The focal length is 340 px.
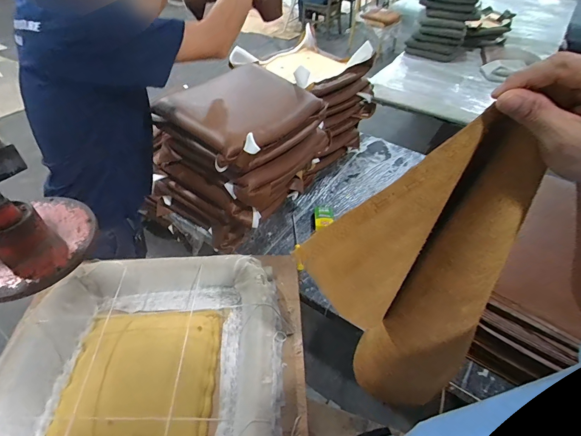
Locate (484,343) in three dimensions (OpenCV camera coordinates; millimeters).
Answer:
(532, 345, 919)

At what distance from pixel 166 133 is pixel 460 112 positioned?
2037mm

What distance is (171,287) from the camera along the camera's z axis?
0.839 m

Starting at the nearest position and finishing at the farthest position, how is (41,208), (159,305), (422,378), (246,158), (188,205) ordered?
(41,208) < (422,378) < (159,305) < (246,158) < (188,205)

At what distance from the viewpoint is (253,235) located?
4.492ft

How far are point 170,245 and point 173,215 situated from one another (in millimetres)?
878

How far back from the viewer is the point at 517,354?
86.3cm

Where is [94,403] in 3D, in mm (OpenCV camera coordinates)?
(-369, 349, 631)

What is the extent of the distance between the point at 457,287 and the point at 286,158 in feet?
2.814

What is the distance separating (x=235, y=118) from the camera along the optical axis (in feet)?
4.300

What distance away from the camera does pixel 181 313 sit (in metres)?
0.782

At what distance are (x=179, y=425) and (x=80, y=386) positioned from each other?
21.0 cm

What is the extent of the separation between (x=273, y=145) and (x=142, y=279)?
0.575 m

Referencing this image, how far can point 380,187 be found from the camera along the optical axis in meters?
1.604

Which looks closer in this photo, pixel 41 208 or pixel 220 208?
pixel 41 208

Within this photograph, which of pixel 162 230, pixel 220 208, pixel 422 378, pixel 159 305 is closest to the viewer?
pixel 422 378

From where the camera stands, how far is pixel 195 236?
4.691 feet

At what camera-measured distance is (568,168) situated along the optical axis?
0.942 feet

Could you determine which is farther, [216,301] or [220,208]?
[220,208]

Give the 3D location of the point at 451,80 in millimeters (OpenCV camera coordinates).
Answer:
(1202, -1022, 2501)

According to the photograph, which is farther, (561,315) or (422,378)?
(561,315)

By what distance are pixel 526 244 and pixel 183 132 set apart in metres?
1.059

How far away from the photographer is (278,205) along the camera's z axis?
1.470 m
